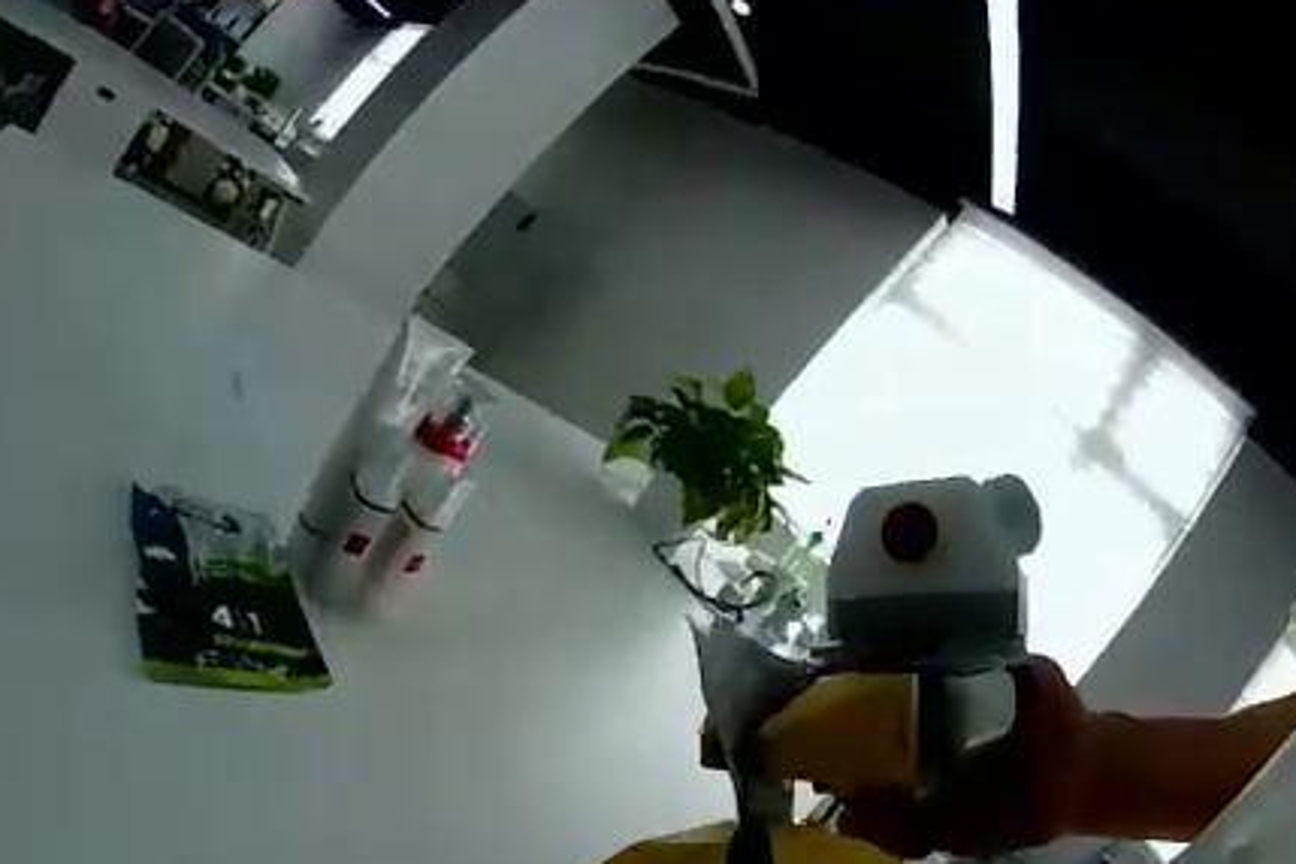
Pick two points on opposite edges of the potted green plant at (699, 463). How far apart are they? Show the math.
Real span ~ 31.4 cm
Edges: (671, 397), (731, 538)
Span in pixels = sqrt((731 - 671)**2 + (538 - 397)**2) = 153 px
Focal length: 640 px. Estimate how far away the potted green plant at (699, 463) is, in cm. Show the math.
Depth = focal length * real span / span in pixels = 640 * 31.4 / 153 = 131.3 cm
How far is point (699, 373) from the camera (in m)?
2.81
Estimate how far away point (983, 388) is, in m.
2.54
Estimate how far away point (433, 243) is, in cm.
241.3
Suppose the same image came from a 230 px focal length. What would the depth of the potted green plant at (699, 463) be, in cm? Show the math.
Depth = focal length * real span / span in pixels = 230 * 31.4 / 153 = 47.2 cm
